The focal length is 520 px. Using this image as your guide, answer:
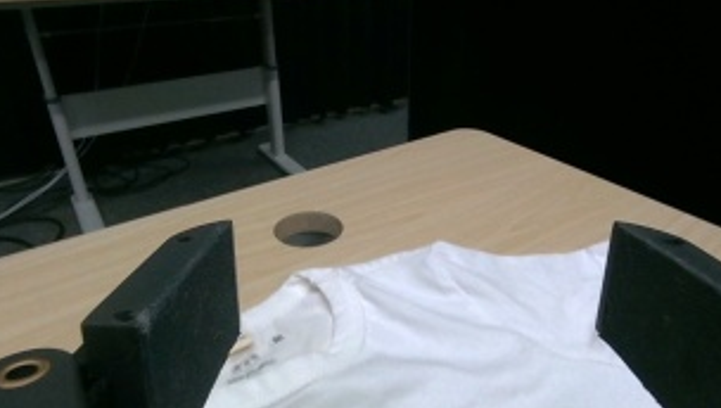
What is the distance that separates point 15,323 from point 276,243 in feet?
0.512

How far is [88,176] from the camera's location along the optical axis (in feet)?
6.799

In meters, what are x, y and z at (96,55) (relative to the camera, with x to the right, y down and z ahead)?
(-0.919, -0.516, 1.823)

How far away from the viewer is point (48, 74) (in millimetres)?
1578

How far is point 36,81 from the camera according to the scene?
1.878 meters

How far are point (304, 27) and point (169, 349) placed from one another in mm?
2381

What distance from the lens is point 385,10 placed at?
8.095 feet

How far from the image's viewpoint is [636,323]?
89 mm

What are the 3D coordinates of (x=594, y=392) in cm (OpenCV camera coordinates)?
(11.0, 8.9, 23.6)

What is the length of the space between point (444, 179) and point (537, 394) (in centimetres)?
23.6

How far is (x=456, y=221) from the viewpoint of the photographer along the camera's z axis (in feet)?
1.256

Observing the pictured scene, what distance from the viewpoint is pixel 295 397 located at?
0.751 feet

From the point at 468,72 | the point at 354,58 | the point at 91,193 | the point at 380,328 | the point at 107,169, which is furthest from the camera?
the point at 354,58

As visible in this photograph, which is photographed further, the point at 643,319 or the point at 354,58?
the point at 354,58

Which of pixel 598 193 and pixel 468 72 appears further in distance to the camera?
pixel 468 72

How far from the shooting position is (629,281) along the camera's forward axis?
91mm

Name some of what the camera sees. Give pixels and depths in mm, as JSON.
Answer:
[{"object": "collar", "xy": [309, 316], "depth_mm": 286}]

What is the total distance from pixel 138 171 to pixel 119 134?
0.632 feet
